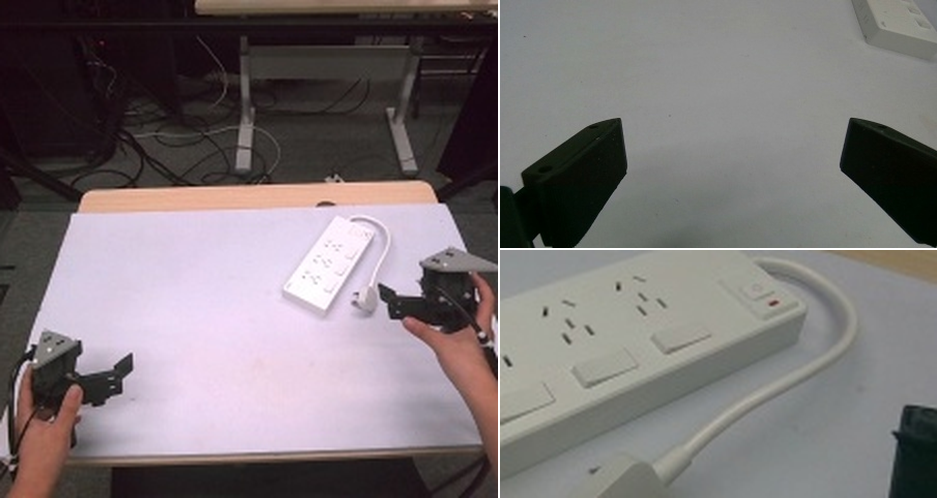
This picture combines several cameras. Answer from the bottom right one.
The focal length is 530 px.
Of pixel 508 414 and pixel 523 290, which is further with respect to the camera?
pixel 523 290

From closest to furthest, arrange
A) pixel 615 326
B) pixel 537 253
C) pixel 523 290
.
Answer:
1. pixel 615 326
2. pixel 523 290
3. pixel 537 253

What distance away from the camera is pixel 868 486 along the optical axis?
255 millimetres

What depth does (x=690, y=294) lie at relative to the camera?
0.293 metres

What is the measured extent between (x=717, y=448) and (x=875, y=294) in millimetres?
171

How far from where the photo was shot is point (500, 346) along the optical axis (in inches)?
9.57

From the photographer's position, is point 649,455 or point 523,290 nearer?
point 649,455

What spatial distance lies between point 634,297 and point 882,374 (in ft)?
0.473

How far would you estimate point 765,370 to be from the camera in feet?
0.977

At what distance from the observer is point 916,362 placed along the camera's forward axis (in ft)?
1.059

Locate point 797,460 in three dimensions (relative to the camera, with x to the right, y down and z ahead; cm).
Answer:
(3.7, 4.1, 25.8)

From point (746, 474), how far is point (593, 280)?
0.441 feet

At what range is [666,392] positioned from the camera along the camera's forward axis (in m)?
0.261

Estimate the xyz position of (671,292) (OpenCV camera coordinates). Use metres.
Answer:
(-0.027, -0.044, 0.292)

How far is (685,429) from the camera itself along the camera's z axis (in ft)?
0.852

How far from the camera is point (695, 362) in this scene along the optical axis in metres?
0.262

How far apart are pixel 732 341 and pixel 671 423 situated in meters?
0.052

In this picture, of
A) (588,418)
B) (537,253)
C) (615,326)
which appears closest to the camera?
(588,418)

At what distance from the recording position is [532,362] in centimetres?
23.9

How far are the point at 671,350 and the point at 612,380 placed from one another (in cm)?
3.4

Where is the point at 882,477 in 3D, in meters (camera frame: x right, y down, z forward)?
(0.076, 0.049, 0.261)

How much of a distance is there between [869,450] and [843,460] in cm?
1.6

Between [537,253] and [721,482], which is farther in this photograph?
[537,253]
